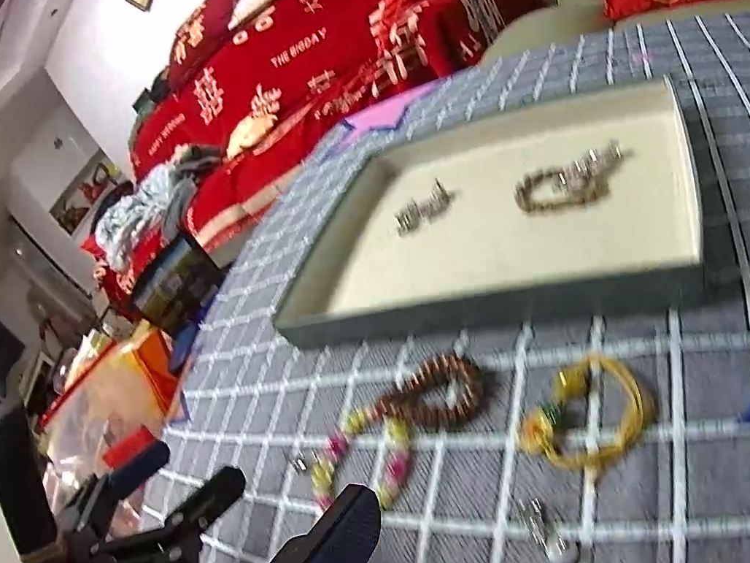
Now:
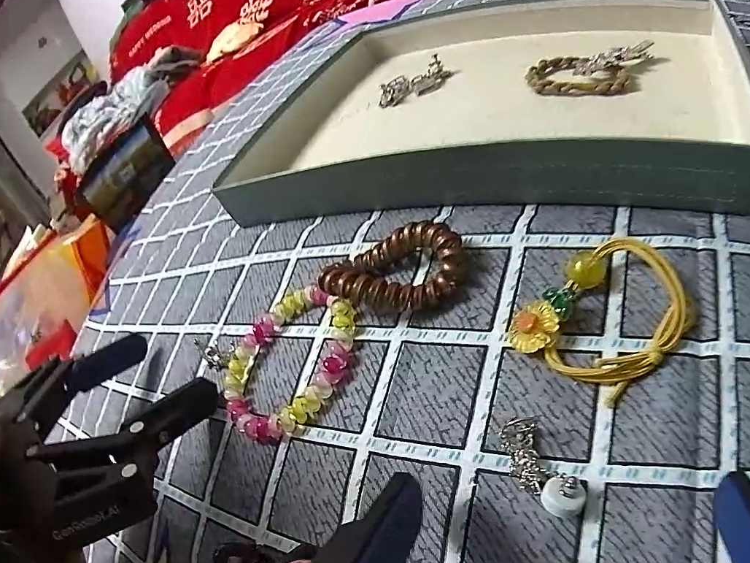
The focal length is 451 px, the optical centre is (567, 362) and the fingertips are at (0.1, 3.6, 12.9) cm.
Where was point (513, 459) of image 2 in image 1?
[529, 526]
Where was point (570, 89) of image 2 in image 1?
[552, 207]
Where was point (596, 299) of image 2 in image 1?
[580, 402]
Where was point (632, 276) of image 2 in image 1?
[607, 380]
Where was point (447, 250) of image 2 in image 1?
[469, 377]
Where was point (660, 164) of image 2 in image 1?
[617, 289]
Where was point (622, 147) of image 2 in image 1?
[590, 281]
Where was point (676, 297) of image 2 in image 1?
[636, 400]
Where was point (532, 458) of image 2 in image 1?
[540, 524]
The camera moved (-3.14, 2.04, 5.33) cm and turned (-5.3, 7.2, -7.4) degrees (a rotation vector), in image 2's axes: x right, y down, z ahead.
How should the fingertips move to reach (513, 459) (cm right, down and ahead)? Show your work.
In image 1: (529, 526)
Lens distortion: small
With the camera's turn undone = (529, 526) rotated by (5.3, -7.2, 7.4) degrees = (455, 473)
Parallax in x = 455 - 513 = -58 px
Pixels from centre = 455 - 567 = -112 px
Depth = (focal length * move right - pixels from centre * move ahead) / parallax = (451 * (-3.14) - (-112) * 5.33) / (-58) = (-1416.14 - (-596.96)) / (-58) = -819.18 / (-58) = 14.1 cm
Right of the camera = (x - centre x) * depth / focal length = (513 - 567) * 14.1 / 451 = -1.7 cm
Down from the camera = (y - centre y) * depth / focal length = (459 - 362) * 14.1 / 451 = 3.0 cm
From the fingertips = (right, down, depth) - fingertips = (-1.7, 3.0, 14.1) - (0.1, 3.6, 12.9) = (-1.8, -0.6, 1.2) cm
Between the fingers? maybe
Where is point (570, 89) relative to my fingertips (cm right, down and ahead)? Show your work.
In image 1: (552, 207)
Lens distortion: too large to triangulate
Estimated depth: about 21.4 cm
Right of the camera: about 0.2 cm
Down from the camera: about -14.9 cm
From the fingertips = (right, down, depth) - fingertips = (0.2, -14.9, 21.4) - (0.1, 3.6, 12.9) = (0.1, -18.5, 8.5) cm
Between the fingers? no
